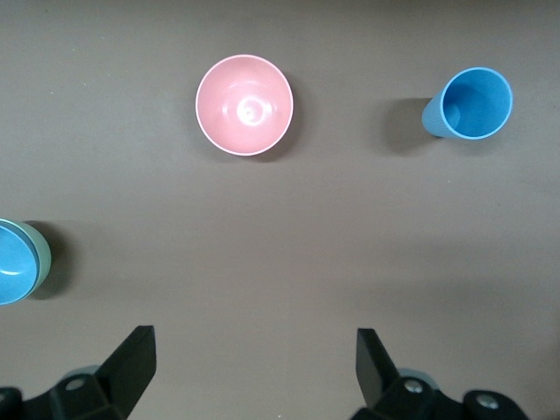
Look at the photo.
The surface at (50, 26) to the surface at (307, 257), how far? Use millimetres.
That's roughly 540mm.
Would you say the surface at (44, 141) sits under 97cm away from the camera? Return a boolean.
true
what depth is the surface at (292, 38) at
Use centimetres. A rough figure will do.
About 51cm from the camera.
